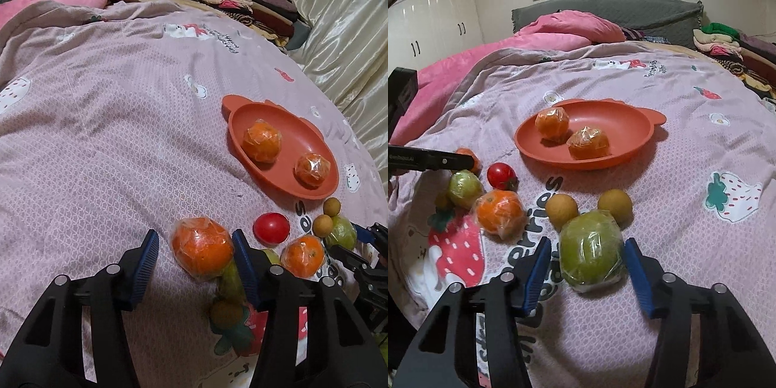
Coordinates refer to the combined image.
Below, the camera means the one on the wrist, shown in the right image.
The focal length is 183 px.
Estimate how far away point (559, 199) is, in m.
0.136
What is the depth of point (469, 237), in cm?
14.0
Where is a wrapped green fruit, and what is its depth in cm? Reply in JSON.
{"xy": [591, 248], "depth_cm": 10.1}
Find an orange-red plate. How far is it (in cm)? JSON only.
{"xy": [619, 128], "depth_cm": 19.6}
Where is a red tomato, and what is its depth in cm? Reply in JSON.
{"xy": [502, 176], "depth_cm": 16.2}
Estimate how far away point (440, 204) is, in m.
0.154
